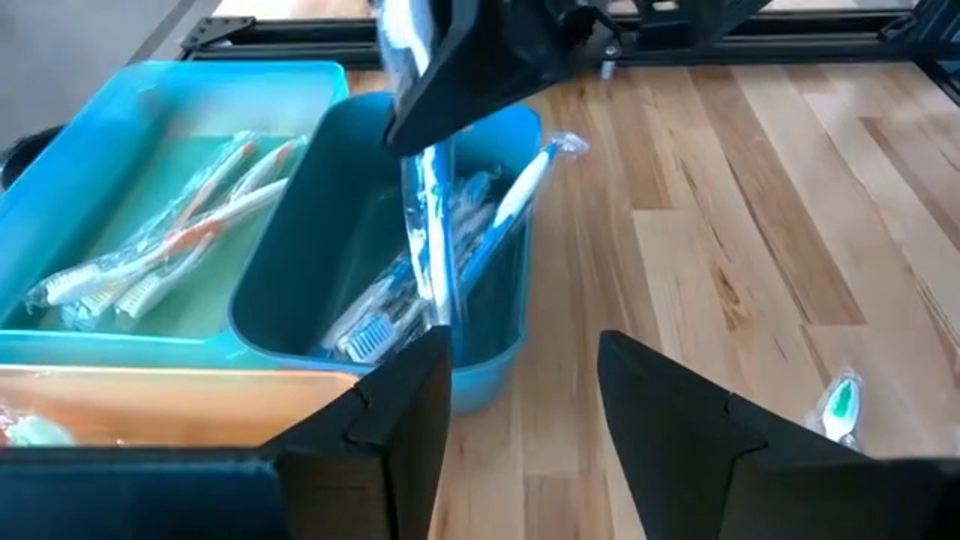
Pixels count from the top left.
What's the straight-line gap from fingertip to the small dark blue bin seen at 323,225? 24 centimetres.
